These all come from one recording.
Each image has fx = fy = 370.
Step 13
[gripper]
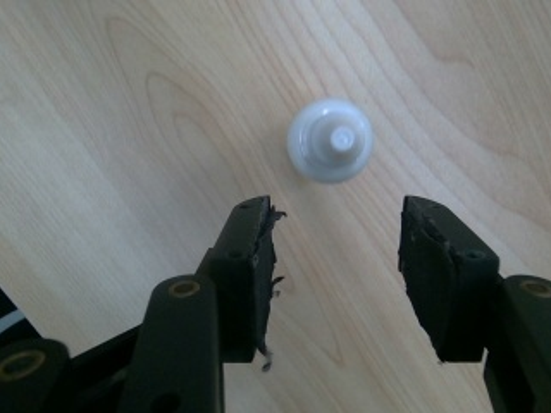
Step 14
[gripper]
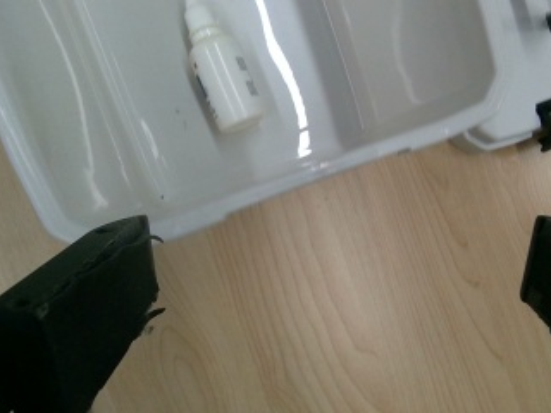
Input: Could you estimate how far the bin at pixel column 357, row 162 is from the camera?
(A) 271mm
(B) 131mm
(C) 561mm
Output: (B) 131mm
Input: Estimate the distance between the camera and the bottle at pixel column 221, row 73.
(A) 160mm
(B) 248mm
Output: (B) 248mm
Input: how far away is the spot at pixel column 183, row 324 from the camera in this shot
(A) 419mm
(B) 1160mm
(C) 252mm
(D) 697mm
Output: (C) 252mm
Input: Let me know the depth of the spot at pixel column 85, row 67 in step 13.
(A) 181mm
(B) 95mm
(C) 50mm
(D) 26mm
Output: (A) 181mm
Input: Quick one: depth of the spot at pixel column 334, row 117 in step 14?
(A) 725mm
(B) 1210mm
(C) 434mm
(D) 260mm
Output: (D) 260mm
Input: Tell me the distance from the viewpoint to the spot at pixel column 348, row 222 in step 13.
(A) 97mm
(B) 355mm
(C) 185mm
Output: (C) 185mm
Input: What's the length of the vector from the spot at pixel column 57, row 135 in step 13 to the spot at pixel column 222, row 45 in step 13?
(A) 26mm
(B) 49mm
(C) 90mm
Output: (C) 90mm
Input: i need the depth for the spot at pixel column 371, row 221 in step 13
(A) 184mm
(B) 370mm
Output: (A) 184mm
